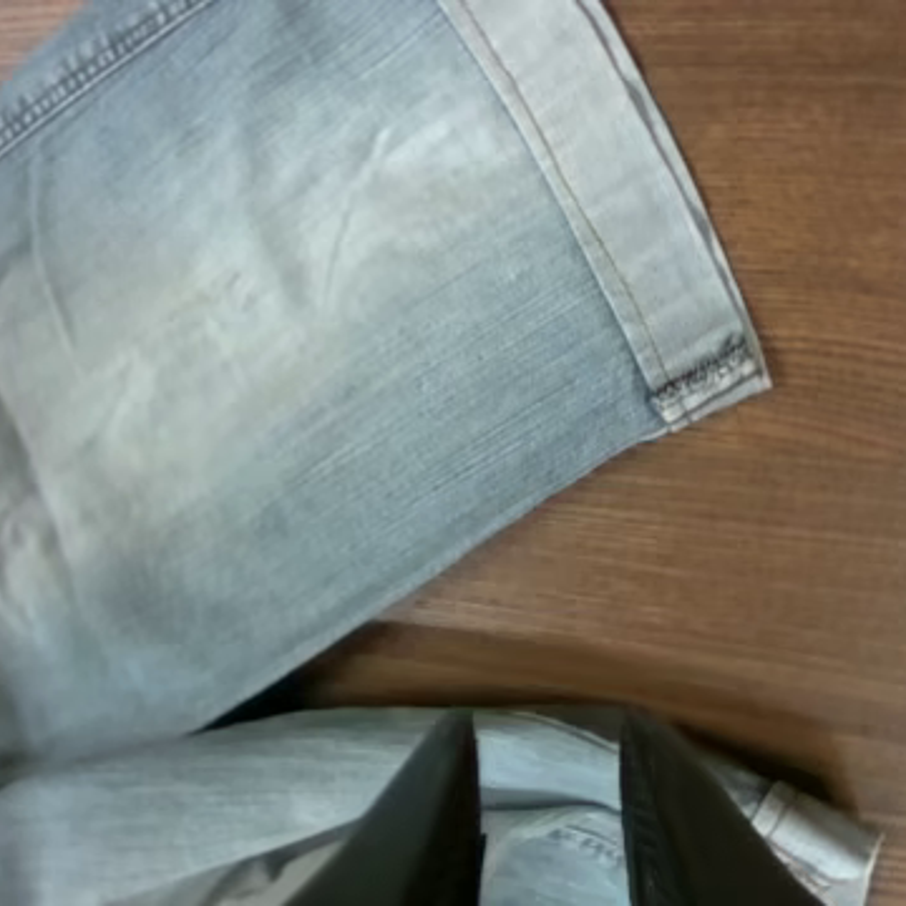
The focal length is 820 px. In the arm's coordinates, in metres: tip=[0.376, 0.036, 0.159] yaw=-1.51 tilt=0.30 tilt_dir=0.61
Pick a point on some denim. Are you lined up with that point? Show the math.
Denim: pixel (283, 288)
Where the gripper would land: (656, 469)
Offset right in the picture ~ -0.126 m
Offset up in the picture ~ 0.057 m
Picture right, in the arm's axes = (cos(yaw), sin(yaw)) = (cos(-1.51), sin(-1.51)) = (0.061, -0.998)
Picture up, in the arm's axes = (-sin(yaw), cos(yaw)) = (0.998, 0.061)
Move = offset right * picture right + offset up * picture up = -0.126 * (0.061, -0.998) + 0.057 * (0.998, 0.061) = (0.049, 0.129) m
Target = tip + move = (0.376, 0.036) + (0.049, 0.129) = (0.425, 0.165) m
Distance to move = sqrt(0.049**2 + 0.129**2) = 0.138 m
Lined up (within 0.02 m)? 0.138 >= 0.02, so no
